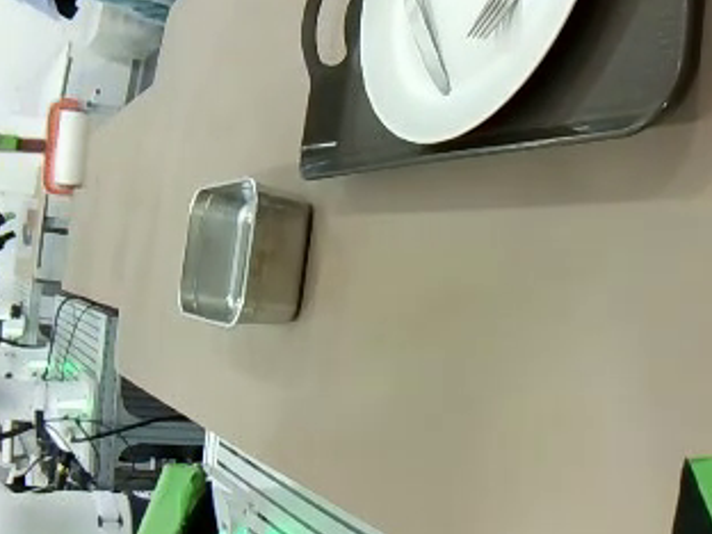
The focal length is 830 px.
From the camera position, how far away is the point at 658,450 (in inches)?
13.88

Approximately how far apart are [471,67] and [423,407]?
0.712 feet

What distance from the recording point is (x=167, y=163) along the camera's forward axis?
114.8cm

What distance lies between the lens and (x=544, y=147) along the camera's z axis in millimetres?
451

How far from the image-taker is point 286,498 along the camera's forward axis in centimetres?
100.9

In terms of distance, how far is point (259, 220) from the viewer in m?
0.661

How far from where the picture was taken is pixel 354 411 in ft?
1.955

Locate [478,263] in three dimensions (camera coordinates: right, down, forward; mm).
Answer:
(73, -2, 491)

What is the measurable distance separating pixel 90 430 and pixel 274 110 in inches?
64.03

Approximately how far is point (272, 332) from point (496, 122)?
13.33 inches

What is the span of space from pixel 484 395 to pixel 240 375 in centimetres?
38.0

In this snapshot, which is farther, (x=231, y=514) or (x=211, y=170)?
(x=231, y=514)

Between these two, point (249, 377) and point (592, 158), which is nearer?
point (592, 158)

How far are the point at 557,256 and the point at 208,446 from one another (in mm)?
942

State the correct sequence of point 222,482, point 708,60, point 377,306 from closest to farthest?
point 708,60, point 377,306, point 222,482

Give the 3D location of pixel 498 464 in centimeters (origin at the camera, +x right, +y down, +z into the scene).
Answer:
(7.8, 11.1, 44.9)

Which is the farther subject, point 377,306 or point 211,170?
point 211,170

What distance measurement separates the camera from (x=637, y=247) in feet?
1.251

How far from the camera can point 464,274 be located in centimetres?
50.2

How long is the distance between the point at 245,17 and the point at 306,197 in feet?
1.117

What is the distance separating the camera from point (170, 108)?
3.900 feet

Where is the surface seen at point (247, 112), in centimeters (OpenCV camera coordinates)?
(-12.0, -16.6, 88.4)

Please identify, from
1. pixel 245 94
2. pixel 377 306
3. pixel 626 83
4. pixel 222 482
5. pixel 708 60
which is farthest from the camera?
pixel 222 482
